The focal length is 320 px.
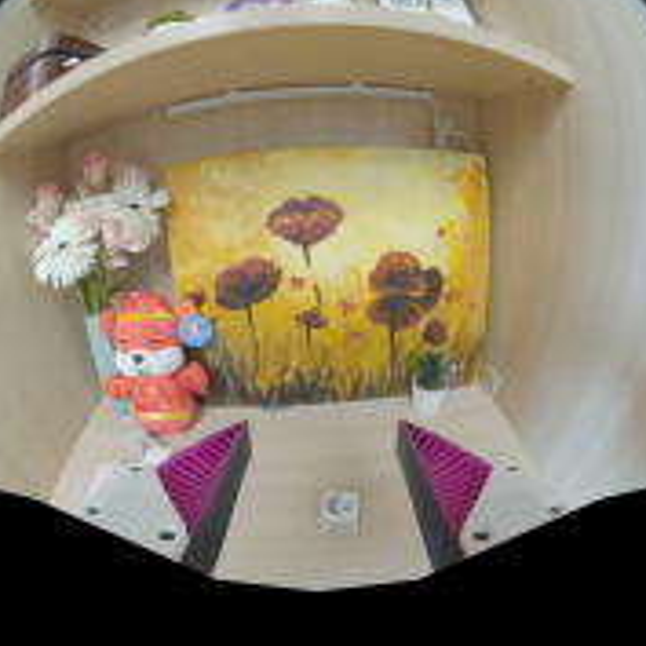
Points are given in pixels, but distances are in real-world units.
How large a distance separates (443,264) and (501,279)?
10.3cm

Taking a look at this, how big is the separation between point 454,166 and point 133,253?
0.544 metres

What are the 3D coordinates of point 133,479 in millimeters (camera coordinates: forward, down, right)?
(87, 57, -66)

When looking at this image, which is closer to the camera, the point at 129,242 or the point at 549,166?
the point at 549,166

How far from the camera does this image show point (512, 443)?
1.325ft

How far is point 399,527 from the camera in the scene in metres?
0.320

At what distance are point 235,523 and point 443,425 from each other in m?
0.339

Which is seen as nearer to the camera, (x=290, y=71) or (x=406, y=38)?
(x=406, y=38)

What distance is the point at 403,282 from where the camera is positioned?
46.7cm

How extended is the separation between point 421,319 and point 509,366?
6.62 inches

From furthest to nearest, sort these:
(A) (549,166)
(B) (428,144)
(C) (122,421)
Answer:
(C) (122,421) → (B) (428,144) → (A) (549,166)

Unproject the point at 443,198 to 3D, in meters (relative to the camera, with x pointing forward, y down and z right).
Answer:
(0.428, -0.183, 0.181)

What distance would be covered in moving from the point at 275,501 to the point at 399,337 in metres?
0.306

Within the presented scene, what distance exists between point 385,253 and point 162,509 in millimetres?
431

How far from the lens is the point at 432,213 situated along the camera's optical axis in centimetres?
43.5

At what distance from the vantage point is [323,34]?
187mm

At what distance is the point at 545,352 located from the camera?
0.354 m

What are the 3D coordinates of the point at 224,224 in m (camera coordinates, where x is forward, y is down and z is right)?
(0.429, -0.140, -0.142)

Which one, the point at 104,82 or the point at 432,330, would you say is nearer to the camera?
the point at 104,82

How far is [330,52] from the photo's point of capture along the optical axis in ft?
0.770

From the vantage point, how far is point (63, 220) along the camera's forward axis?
32.0 cm

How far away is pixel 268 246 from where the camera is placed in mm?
442

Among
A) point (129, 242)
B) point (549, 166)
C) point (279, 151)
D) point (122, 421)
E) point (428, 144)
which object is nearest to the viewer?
point (549, 166)
